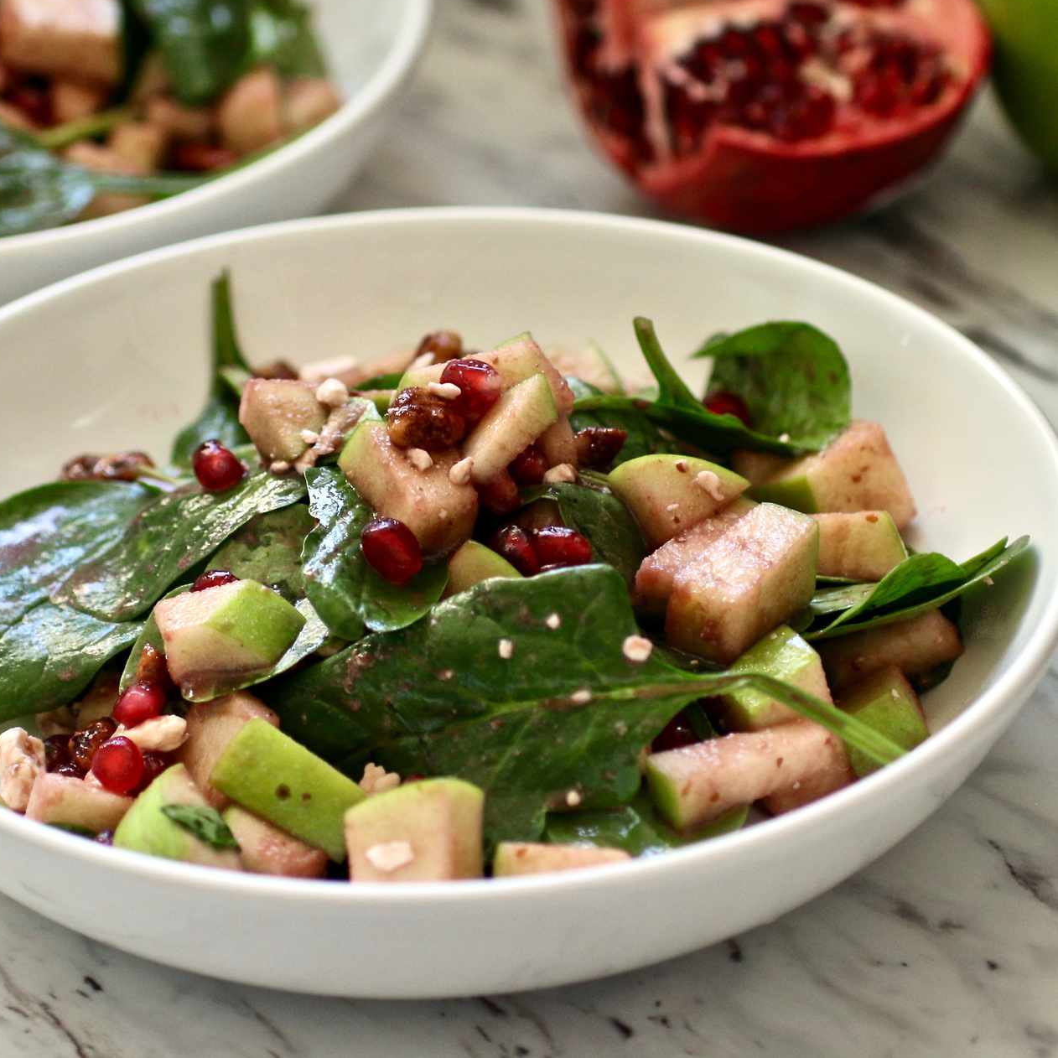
Using depth, how far is the spot at pixel <832, 112> from the spinach leaf at <515, 696>?
(A) 1.558 m (B) 0.394 m (C) 0.784 m (D) 0.198 m
D
Please give distance of the green apple chunk at <745, 773> from the pile of salad at <449, 615>.
(A) 0.046 m (B) 0.032 m (C) 0.022 m (D) 0.066 m
A
The halved pomegranate at <755, 29> and the spot at pixel <1044, 267>: distance?
(A) 0.079 m (B) 0.051 m (C) 0.033 m (D) 0.122 m
A
Guess how far the pile of salad at <449, 615> is from the lens.
(A) 0.330 m (B) 0.201 m
A
distance from camera to the halved pomegranate at <755, 29>?
(A) 0.338 m (B) 0.503 m
B
Work out how far the spot at pixel <1044, 267> is from the camera's viewpoint.
(A) 0.274 m (B) 0.496 m
B
Q: distance between the spot at pixel <395, 852> and the spot at pixel <692, 568>?
(A) 0.066 m (B) 0.100 m
A
Which one's nearer, the spot at pixel <832, 112> or the spot at pixel <395, 852>?
(A) the spot at pixel <395, 852> (B) the spot at pixel <832, 112>
A
